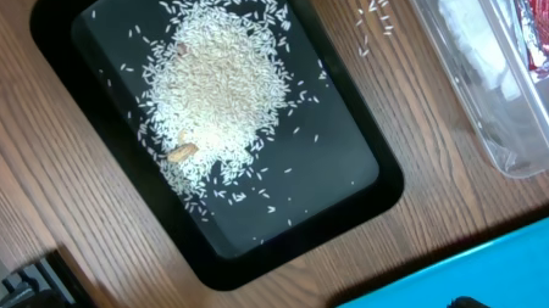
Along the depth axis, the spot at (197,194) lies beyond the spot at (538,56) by 5.9 cm.
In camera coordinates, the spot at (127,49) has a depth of 32.7 cm.
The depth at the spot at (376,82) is 33.1 cm.
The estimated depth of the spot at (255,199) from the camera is 35.1 cm.
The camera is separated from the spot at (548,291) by 36.1 cm.
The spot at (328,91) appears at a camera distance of 33.1 cm.
